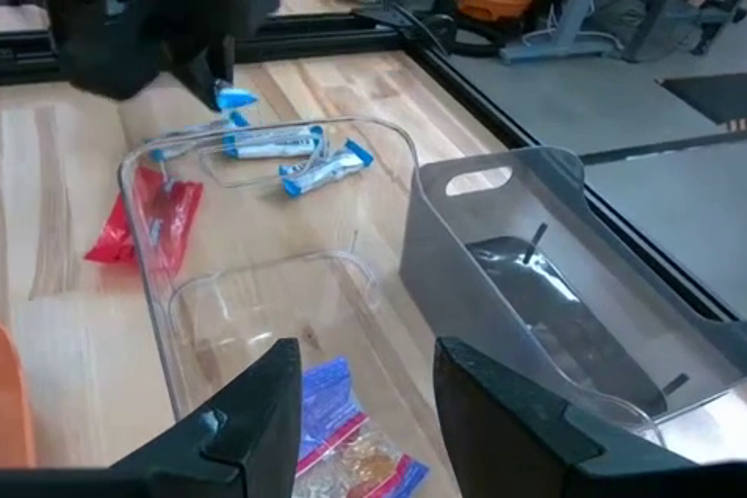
Operator: What's the left-right separation from the fingertips to the red candy packet at column 166, row 196?
[A] 5.5 inches left [B] 5.5 inches right
Robot: A
